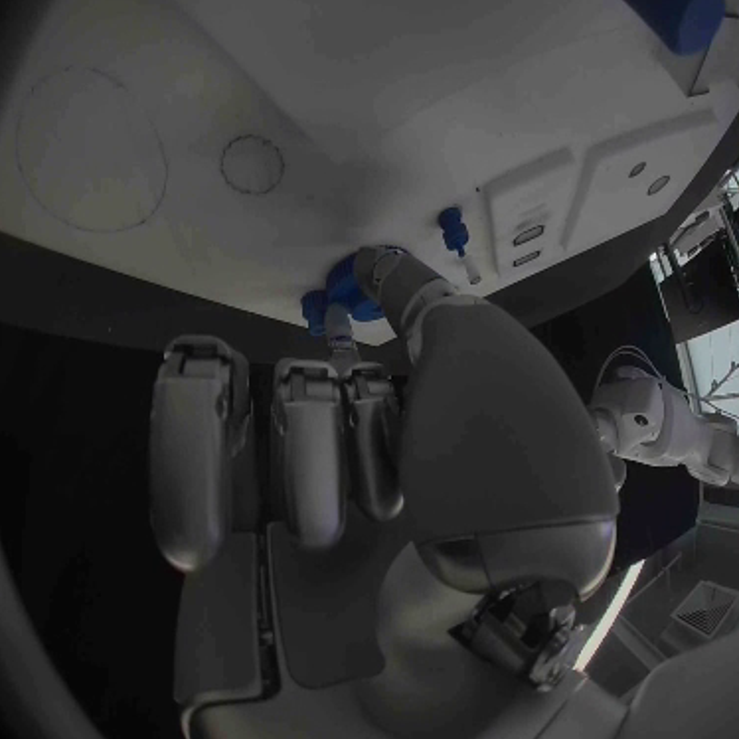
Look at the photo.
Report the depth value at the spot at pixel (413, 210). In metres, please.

0.124 m.

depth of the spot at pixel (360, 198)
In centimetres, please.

10.9 cm.

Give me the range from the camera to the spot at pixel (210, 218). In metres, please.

0.095 m.

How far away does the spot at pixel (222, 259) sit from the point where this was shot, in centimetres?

12.1 cm.

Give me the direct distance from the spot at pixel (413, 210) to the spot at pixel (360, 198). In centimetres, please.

3.1 cm.

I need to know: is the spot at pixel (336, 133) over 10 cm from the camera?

No.

